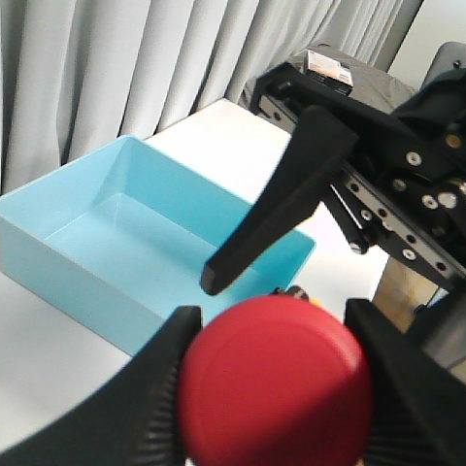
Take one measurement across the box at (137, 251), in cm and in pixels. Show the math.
True size ≈ 24.8 cm
Edges: (93, 329), (185, 168)
Size in the image = √((185 - 93)² + (329 - 168)²) = 185 px
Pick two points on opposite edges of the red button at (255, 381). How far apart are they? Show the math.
True size ≈ 3.7 cm
Edges: (179, 381), (370, 381)
Size in the image = 370 - 179 = 191 px
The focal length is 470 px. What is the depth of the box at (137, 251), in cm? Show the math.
Depth = focal length × true size / size in the image = 470 × 24.8 / 185 = 63.0 cm
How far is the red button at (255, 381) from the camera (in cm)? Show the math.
Depth = focal length × true size / size in the image = 470 × 3.7 / 191 = 9.1 cm
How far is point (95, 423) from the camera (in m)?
0.07
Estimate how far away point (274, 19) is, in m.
1.06
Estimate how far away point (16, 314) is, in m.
0.52
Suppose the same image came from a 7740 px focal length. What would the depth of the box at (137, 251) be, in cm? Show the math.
Depth = focal length × true size / size in the image = 7740 × 24.8 / 185 = 1037.6 cm
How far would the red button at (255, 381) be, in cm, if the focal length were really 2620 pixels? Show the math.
Depth = focal length × true size / size in the image = 2620 × 3.7 / 191 = 50.8 cm
